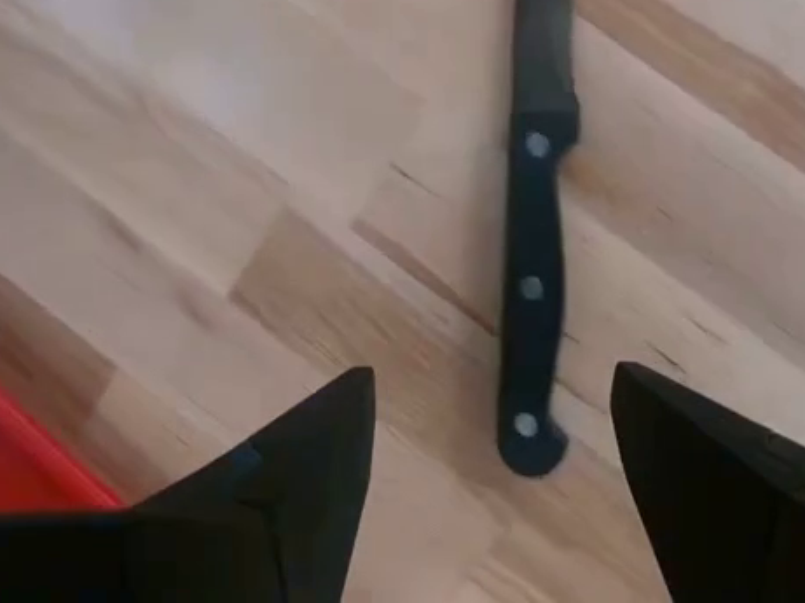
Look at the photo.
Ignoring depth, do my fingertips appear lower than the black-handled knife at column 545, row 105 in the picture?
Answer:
yes
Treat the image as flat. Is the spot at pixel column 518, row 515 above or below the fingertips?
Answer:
below
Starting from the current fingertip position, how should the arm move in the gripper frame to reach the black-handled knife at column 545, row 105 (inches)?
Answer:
0.8 inches right; 1.9 inches up; 3.0 inches forward
